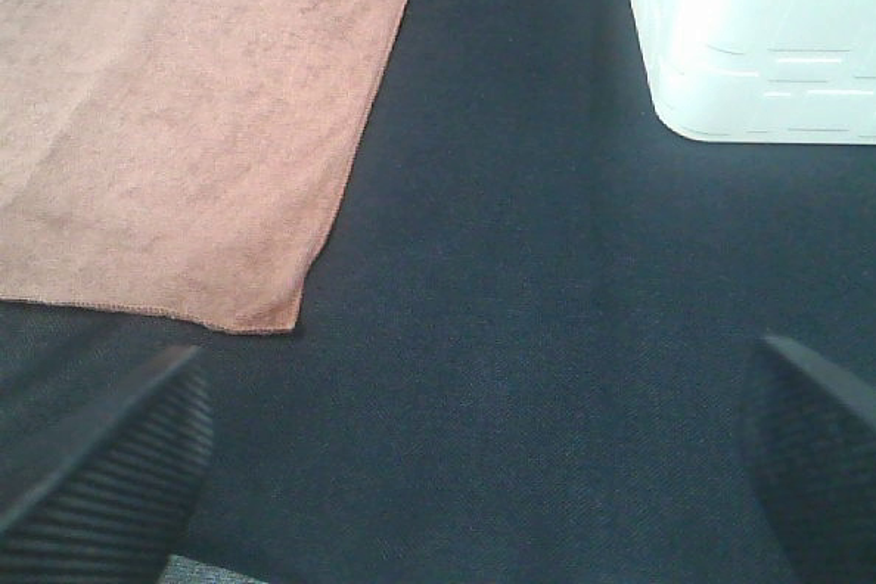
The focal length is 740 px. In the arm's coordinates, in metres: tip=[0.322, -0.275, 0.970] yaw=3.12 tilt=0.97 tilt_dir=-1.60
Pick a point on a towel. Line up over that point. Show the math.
Towel: at (193, 83)
Going straight down, the gripper lands: below the image
Error right in the image ≈ -0.178 m
Error up in the image ≈ 0.313 m
Image right, in the arm's axes = (cos(yaw), sin(yaw)) = (cos(3.12), sin(3.12)) = (-1.000, 0.022)
Image up, in the arm's axes = (-sin(yaw), cos(yaw)) = (-0.022, -1.000)
Move = error right × image right + error up × image up = -0.178 × (-1.000, 0.022) + 0.313 × (-0.022, -1.000) = (0.171, -0.317) m
Target = tip + move = (0.322, -0.275) + (0.171, -0.317) = (0.493, -0.592) m
Distance to move = √(0.171² + (-0.317)²) = 0.360 m
Lined up before moving (within 0.02 m)? 0.360 ≥ 0.02, so no
